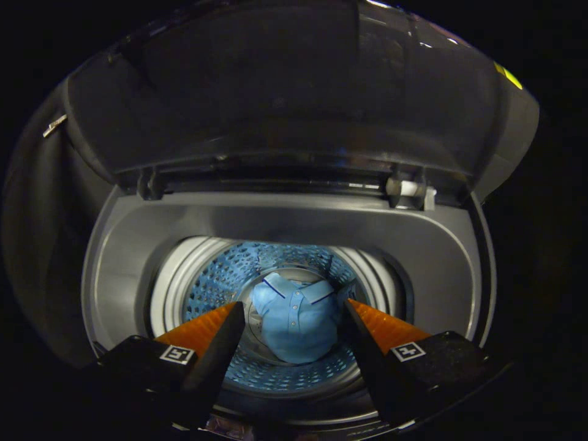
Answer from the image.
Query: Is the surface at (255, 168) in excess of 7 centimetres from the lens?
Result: Yes
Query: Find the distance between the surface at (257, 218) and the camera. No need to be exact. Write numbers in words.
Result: Sixteen centimetres
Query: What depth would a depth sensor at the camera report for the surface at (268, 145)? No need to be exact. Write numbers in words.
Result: Thirteen centimetres
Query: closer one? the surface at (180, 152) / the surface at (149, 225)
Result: The surface at (180, 152)
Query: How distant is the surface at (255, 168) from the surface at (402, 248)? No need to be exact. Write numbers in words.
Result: Fourteen centimetres
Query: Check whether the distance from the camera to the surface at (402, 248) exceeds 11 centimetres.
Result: Yes
